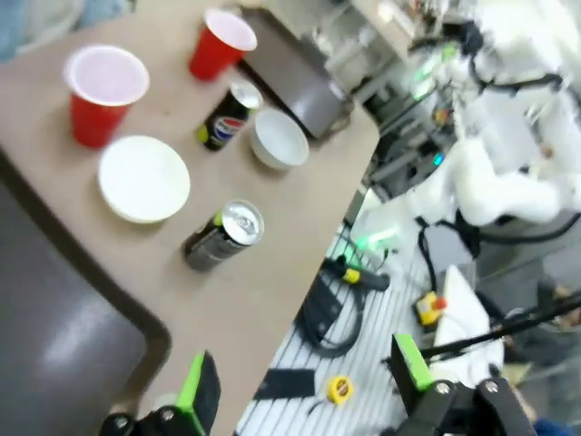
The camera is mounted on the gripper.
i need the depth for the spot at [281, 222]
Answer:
20 inches
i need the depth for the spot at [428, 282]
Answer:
41 inches
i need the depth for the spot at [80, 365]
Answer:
11 inches
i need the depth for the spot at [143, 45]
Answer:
18 inches
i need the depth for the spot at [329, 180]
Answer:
25 inches
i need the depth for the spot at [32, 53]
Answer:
13 inches
